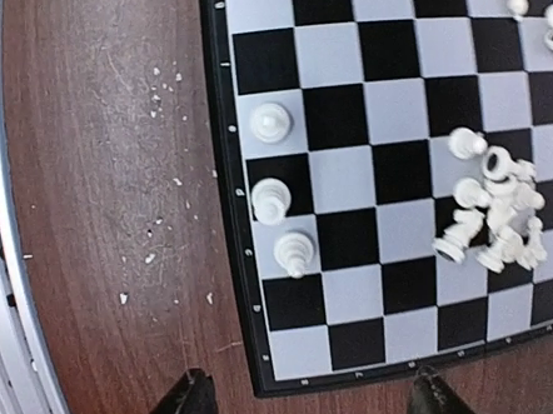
**Could you estimate how far the board at x=354, y=11 is from the camera? Use centimetres.**
20.7 cm, roughly.

**is the white pawn at x=466, y=143 more right than the gripper fingers
Answer yes or no.**
Yes.

**For the fingers to point straight at the board at x=354, y=11, how much horizontal and vertical travel is needed? Use centimetres.**
2.3 cm right and 7.4 cm up to line up with the board at x=354, y=11.

**Left or right: which way must the jaws travel to line up with the small pawn at x=471, y=195?**
Pretty sure it's right.

**From the tips of the fingers, how far forward along the approach axis is the white pawn at x=466, y=143? Use centimetres.**
13.7 cm from the fingertips.

**I'd like the distance from the camera to the small pawn at x=471, y=195. Use centimetres.**
Maybe 21.0 cm.

